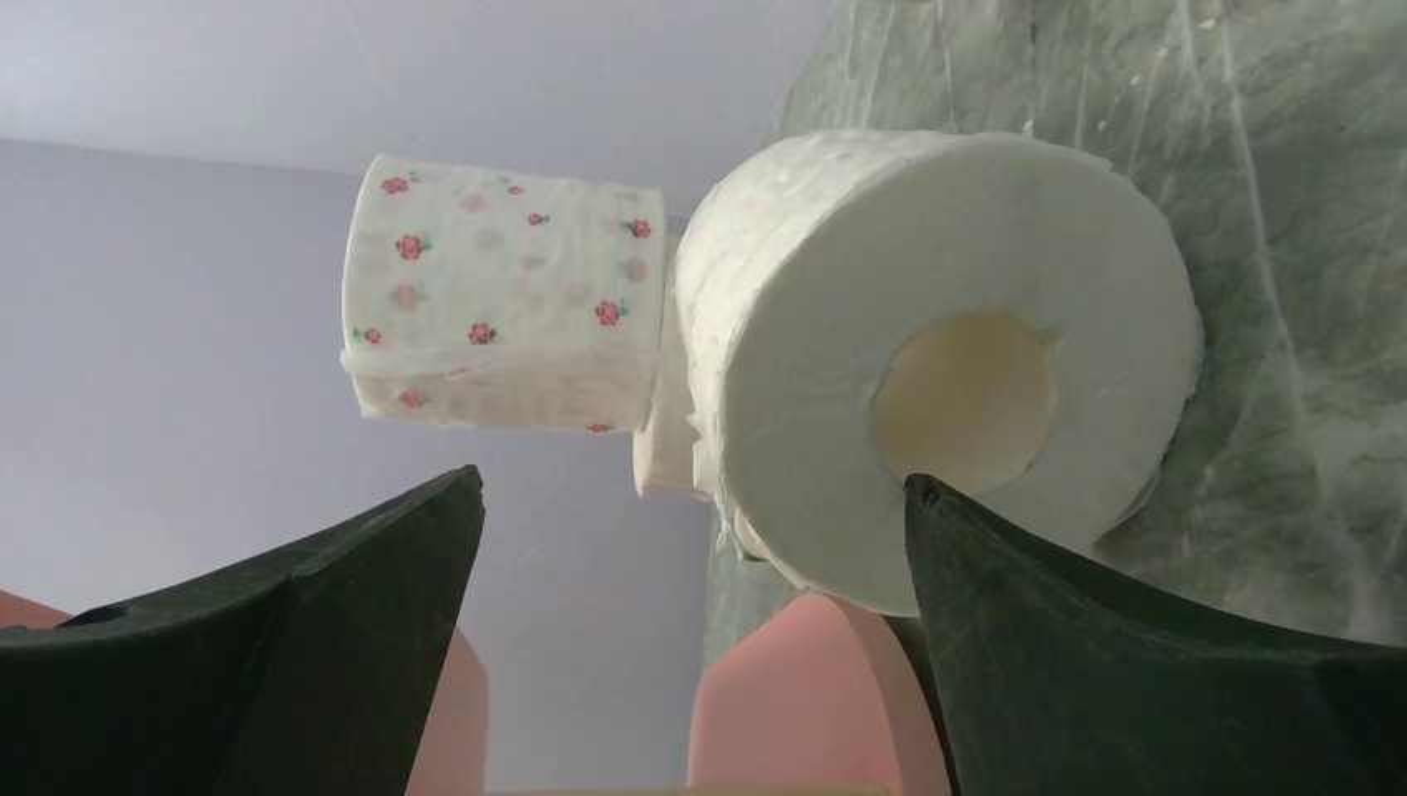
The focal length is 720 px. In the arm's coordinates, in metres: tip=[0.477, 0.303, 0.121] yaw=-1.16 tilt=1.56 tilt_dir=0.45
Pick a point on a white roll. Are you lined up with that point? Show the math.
White roll: pixel (505, 264)
Where the gripper would land, going straight down: (1093, 520)
Offset right in the image ≈ -0.062 m
Offset up in the image ≈ 0.123 m
Image right, in the arm's axes = (cos(yaw), sin(yaw)) = (cos(-1.16), sin(-1.16)) = (0.399, -0.917)
Image up, in the arm's axes = (-sin(yaw), cos(yaw)) = (0.917, 0.399)
Move = offset right × image right + offset up × image up = -0.062 × (0.399, -0.917) + 0.123 × (0.917, 0.399) = (0.088, 0.106) m
Goal = tip + move = (0.477, 0.303) + (0.088, 0.106) = (0.565, 0.409) m
Length of the move = √(0.088² + 0.106²) = 0.138 m
Lined up (within 0.02 m)? 0.138 ≥ 0.02, so no
